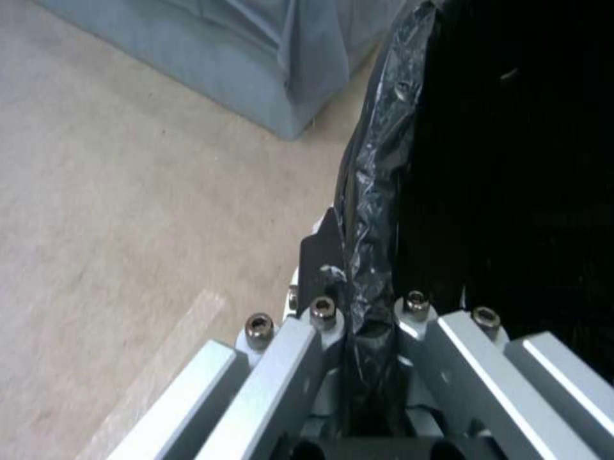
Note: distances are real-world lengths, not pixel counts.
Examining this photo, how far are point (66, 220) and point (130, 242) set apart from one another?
14.4cm

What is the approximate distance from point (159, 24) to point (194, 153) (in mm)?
279

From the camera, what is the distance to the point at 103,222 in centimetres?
60.3

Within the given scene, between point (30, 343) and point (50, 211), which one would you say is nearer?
point (30, 343)

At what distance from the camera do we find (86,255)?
0.56m

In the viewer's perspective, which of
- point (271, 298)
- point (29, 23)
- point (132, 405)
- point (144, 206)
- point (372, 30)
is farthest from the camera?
point (29, 23)

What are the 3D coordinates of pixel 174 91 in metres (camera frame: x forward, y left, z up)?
(0.833, 0.359, 0.290)

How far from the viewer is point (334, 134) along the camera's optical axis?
756mm

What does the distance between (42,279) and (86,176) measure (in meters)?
0.20

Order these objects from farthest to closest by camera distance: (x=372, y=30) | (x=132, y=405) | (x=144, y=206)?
(x=372, y=30), (x=144, y=206), (x=132, y=405)

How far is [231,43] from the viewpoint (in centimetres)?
67.0

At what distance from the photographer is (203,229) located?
60.0 cm

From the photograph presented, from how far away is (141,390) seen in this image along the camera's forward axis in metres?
0.45

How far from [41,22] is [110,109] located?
52.1 centimetres

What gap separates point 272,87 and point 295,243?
26.9cm

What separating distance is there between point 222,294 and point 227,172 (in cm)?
23.6

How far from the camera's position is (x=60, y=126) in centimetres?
74.6

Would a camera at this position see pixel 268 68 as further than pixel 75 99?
No

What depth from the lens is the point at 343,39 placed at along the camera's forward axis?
25.04 inches

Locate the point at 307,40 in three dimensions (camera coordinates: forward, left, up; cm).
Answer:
(56.0, 0.1, 26.3)

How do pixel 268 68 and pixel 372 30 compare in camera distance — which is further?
pixel 372 30

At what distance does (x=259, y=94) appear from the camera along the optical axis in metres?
0.70

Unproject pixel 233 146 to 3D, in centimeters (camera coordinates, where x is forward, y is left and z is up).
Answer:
(72.5, 17.2, 15.4)
